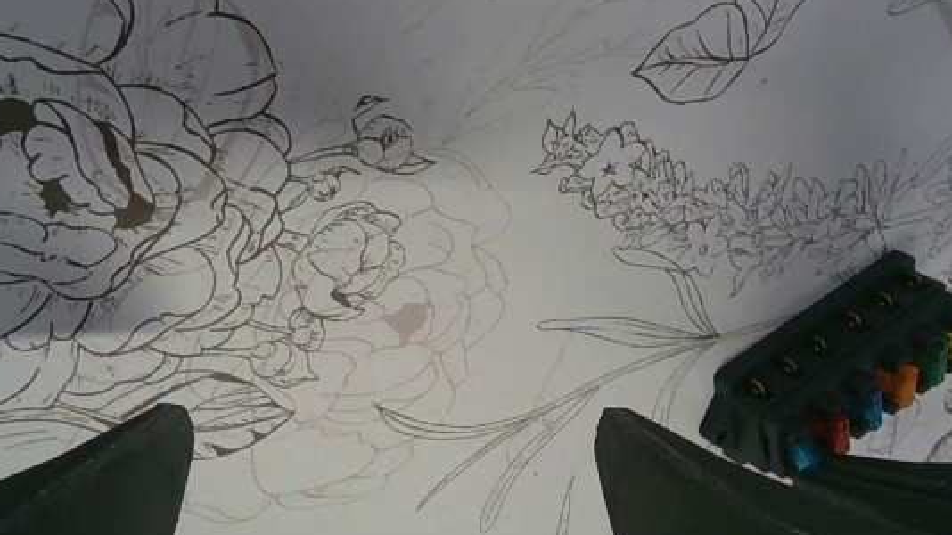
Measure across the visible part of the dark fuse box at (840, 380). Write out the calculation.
Physical span ≈ 5.0 cm
Endpoints: (796, 317), (874, 429)
Apparent span = √((874 - 796)² + (429 - 317)²) = 136 px
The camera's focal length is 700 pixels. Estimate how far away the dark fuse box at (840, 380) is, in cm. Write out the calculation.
Distance from the camera = focal length · physical span / apparent span = 700 · 5.0 / 136 = 25.7 cm
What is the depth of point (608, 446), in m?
0.14
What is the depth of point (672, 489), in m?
0.11
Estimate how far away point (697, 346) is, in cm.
25.4
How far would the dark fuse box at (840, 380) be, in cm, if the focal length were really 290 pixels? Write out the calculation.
Distance from the camera = focal length · physical span / apparent span = 290 · 5.0 / 136 = 10.7 cm
